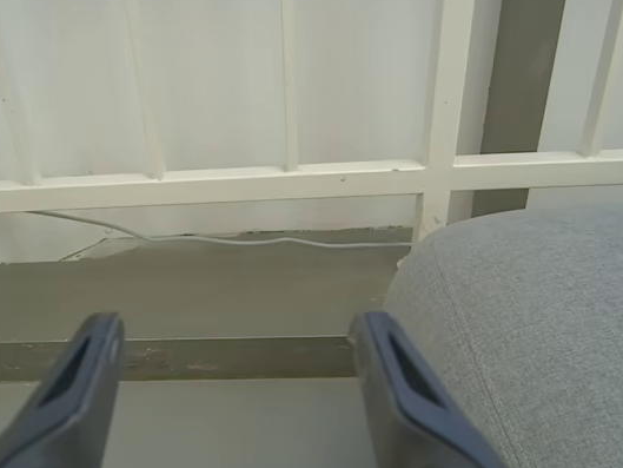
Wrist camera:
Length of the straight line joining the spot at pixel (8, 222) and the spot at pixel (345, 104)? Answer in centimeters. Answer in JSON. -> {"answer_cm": 64.2}
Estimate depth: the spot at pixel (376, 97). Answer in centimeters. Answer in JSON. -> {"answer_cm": 103.9}
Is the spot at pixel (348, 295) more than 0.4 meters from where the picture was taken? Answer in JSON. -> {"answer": true}
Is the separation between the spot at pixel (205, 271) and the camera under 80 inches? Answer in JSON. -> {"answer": true}
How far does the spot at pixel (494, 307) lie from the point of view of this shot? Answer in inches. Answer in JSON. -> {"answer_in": 16.3}
